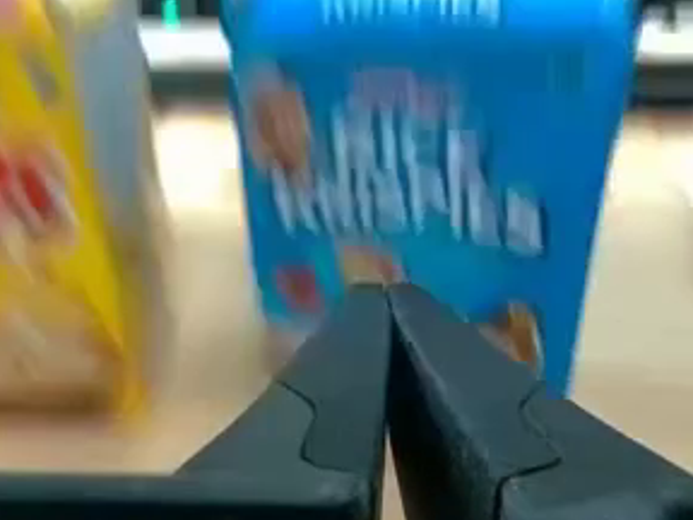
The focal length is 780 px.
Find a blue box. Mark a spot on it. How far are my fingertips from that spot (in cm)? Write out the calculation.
Where the fingertips would meet: at (392, 321), depth ≈ 11.0 cm
Blue box: at (424, 107), depth ≈ 14.7 cm
Ahead = object depth - fingertip depth = 14.7 - 11.0 = 3.7 cm
Right of the fingertips ≈ 0.9 cm
Down from the fingertips ≈ -3.4 cm
Distance = sqrt(ahead^2 + right^2 + down^2) = sqrt(3.7^2 + 0.9^2 + (-3.4)^2) = 5.1 cm
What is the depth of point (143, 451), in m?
0.211
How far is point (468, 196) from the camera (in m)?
0.155
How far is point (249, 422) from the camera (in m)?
0.066
